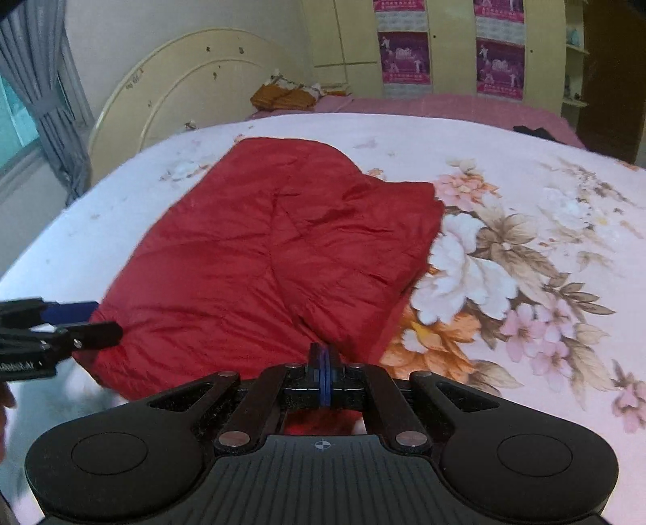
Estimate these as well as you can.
> Which object lies further away from the lens, the spot at pixel (111, 343) or the spot at pixel (234, 74)?
spot at pixel (234, 74)
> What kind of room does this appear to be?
A bedroom
> Find which of the spot at pixel (272, 155) and the cream headboard at (194, 93) lies farther from the camera.
cream headboard at (194, 93)
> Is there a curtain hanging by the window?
Yes, a grey-blue curtain hangs by the window on the left.
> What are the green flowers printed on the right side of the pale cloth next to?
The printed flowers aren't green; they are white, pink and orange, and they are next to the red folded fabric item.
